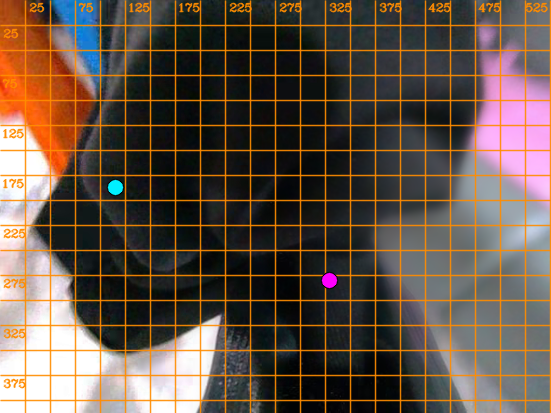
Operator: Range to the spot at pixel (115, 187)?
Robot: 0.065 m
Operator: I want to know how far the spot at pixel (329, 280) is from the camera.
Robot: 0.059 m
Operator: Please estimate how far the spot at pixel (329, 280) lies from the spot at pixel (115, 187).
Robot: 0.043 m
